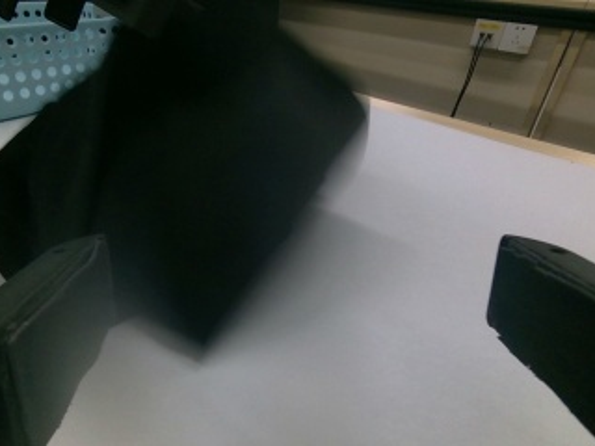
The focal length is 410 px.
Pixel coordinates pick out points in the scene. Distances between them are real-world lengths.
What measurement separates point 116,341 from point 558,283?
0.556 ft

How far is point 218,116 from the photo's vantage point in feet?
0.614

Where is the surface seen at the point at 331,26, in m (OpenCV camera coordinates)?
(0.132, -0.774, 1.605)

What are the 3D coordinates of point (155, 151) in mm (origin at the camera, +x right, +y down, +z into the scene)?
(-67, -34, 186)

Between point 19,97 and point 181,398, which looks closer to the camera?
point 181,398

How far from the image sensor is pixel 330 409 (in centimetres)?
16.2

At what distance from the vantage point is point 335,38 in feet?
5.299

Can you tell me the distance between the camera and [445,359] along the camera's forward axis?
7.39 inches

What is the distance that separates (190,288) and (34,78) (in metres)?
0.323

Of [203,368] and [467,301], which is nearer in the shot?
[203,368]

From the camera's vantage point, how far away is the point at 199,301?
190mm

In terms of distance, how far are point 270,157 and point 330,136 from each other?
0.032m

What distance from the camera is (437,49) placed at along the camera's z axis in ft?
4.698

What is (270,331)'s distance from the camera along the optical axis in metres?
0.191

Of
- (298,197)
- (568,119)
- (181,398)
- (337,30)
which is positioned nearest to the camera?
(181,398)

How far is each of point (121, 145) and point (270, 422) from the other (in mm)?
139

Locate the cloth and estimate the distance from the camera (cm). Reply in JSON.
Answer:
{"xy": [224, 168], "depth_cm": 18.6}

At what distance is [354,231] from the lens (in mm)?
266
